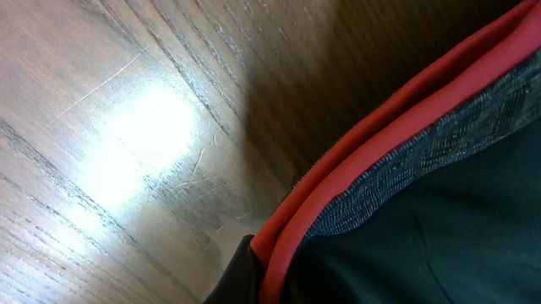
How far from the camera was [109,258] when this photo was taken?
142mm

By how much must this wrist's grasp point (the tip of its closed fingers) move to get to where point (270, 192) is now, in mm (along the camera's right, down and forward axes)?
(0, -14, 40)

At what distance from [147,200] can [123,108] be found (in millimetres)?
45

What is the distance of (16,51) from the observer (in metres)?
0.10

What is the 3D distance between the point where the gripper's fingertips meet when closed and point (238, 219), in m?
0.05

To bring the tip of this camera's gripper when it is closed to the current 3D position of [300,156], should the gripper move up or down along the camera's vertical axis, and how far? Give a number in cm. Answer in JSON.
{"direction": "up", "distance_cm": 3.2}

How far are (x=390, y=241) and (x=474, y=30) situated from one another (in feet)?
0.35

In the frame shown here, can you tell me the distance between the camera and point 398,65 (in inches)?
4.62

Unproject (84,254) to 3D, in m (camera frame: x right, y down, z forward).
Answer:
(-0.097, 0.053, 0.140)

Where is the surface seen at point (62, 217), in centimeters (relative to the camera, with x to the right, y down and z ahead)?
(-10.2, 3.2, 13.1)

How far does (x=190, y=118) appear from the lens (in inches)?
4.69

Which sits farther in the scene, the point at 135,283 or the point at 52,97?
the point at 135,283

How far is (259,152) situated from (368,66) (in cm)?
6.0

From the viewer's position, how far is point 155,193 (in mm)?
131

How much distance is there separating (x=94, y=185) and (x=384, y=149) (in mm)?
126

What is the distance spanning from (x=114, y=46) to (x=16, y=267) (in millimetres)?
127

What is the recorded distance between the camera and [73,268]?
0.467 feet

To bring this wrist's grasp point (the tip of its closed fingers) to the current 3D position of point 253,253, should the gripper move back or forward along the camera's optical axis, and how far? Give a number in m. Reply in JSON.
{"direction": "back", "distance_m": 0.019}

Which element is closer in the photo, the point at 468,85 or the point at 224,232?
the point at 468,85

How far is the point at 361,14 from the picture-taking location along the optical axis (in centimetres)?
10.9

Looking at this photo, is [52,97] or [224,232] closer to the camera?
[52,97]

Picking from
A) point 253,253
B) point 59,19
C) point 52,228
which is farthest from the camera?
point 52,228

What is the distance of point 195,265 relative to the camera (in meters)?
0.15

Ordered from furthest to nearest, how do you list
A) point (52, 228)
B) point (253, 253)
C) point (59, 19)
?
1. point (52, 228)
2. point (59, 19)
3. point (253, 253)

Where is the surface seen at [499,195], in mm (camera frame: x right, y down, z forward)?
(119, 23, 143)

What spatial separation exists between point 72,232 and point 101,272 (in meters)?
0.03

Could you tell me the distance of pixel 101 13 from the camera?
4.02 inches
